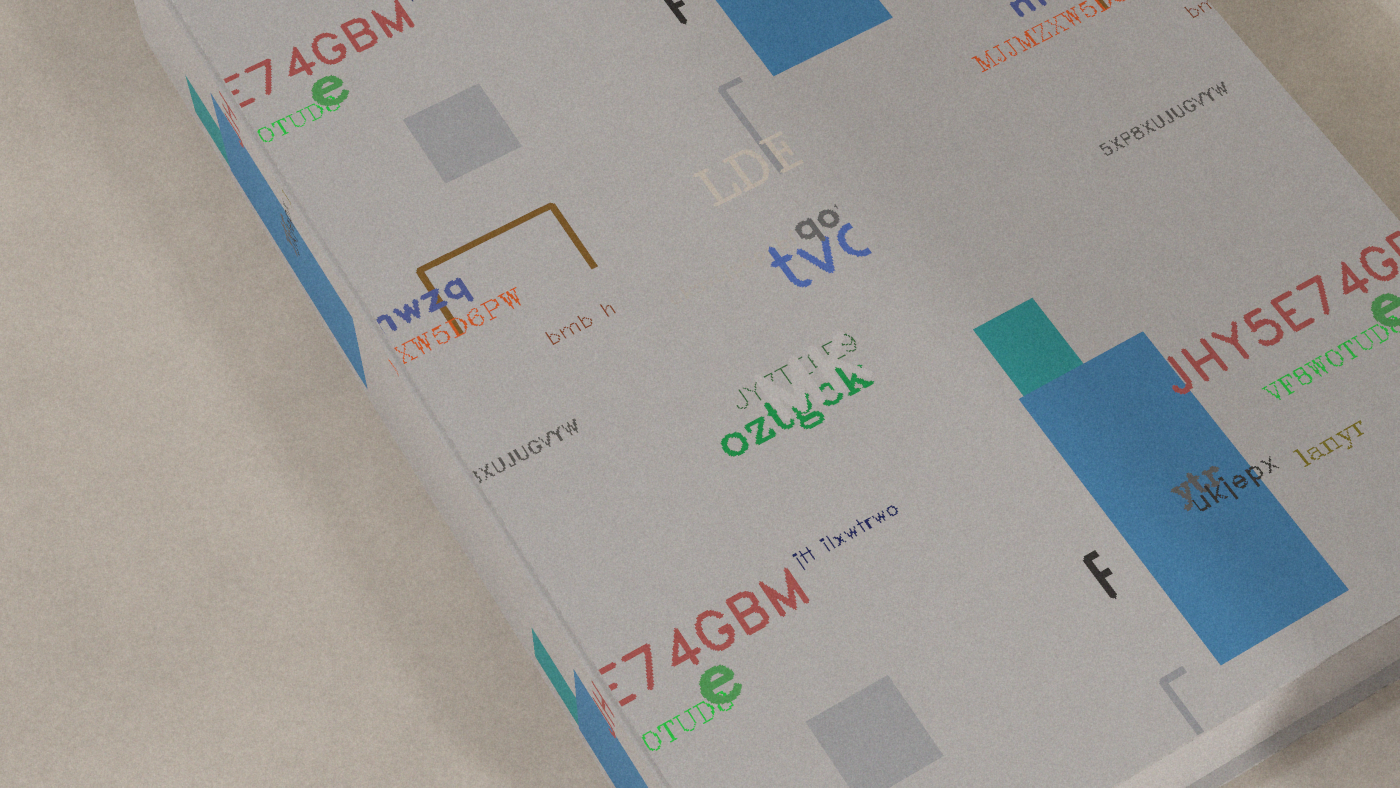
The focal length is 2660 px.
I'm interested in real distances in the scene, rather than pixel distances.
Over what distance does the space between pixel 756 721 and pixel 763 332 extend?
5.2 cm

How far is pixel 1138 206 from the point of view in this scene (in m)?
0.34

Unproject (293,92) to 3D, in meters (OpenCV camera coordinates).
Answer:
(-0.054, -0.040, 0.352)

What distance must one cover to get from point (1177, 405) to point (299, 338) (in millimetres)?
121

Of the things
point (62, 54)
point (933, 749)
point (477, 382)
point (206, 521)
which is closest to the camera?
point (933, 749)

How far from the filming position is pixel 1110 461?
0.33m

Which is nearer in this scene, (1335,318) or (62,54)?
(1335,318)

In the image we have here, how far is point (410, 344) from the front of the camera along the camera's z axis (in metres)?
0.33

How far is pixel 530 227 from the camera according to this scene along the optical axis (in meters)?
0.34

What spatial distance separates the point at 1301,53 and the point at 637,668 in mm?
150

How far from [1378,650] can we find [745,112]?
0.349ft

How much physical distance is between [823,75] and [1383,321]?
0.08 m

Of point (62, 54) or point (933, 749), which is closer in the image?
point (933, 749)

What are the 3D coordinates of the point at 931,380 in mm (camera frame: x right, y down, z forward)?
(29, -2, 331)

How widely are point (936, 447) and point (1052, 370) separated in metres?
0.02

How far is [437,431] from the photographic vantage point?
328 mm

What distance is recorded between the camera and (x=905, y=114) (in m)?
0.35

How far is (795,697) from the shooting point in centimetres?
31.0

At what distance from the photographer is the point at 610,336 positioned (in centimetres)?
33.4

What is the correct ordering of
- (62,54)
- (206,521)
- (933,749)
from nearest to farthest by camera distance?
(933,749) → (206,521) → (62,54)

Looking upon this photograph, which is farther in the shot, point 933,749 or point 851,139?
point 851,139

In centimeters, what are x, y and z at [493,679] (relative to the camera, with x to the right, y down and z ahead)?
(-2.7, 3.7, 34.3)

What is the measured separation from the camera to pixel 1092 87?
35.3 cm
